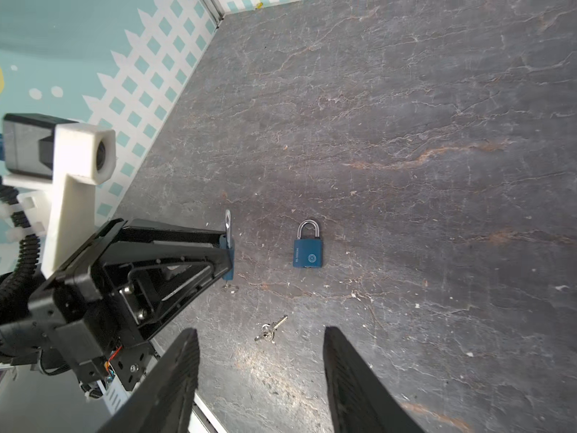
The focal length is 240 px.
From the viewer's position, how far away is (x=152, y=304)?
0.16 m

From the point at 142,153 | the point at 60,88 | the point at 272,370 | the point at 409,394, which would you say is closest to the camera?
the point at 409,394

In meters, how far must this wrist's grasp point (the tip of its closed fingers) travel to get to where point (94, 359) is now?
0.11

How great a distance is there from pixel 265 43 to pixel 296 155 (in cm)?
30.9

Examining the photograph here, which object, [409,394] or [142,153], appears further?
[142,153]

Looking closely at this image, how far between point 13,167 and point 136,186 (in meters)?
0.50

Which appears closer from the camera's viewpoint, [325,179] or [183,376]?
[183,376]

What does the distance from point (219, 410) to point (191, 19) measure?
0.86 meters

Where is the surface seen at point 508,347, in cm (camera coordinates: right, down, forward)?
(19.5, 11.0, 24.7)

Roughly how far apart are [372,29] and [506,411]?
19.57 inches

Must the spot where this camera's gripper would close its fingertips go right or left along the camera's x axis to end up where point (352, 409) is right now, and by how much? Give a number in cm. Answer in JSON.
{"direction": "right", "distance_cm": 3.0}

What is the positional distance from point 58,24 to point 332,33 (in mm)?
555

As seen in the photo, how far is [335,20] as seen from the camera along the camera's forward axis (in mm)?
468

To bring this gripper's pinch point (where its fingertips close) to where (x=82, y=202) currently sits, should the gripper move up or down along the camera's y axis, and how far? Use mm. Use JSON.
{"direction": "up", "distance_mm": 55}

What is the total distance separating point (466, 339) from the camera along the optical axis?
0.26 m

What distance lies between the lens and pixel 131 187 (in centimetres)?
56.5

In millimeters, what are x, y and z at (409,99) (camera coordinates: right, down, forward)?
(168, -156, 359)

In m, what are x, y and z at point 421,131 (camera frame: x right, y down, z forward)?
(0.173, -0.106, 0.339)

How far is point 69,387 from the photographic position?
0.43 metres

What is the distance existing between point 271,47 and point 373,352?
0.56 m

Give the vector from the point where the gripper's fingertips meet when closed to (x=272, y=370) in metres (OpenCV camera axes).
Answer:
(-0.011, 0.134, 0.216)

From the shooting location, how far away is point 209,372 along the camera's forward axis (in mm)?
339

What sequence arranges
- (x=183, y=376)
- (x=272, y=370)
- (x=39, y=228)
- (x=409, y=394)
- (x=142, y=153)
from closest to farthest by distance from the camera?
(x=183, y=376) < (x=39, y=228) < (x=409, y=394) < (x=272, y=370) < (x=142, y=153)

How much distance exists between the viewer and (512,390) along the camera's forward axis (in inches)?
9.35

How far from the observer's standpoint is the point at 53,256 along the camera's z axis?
0.13 metres

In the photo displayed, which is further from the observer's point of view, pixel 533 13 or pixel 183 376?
pixel 533 13

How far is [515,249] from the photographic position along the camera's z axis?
0.876 ft
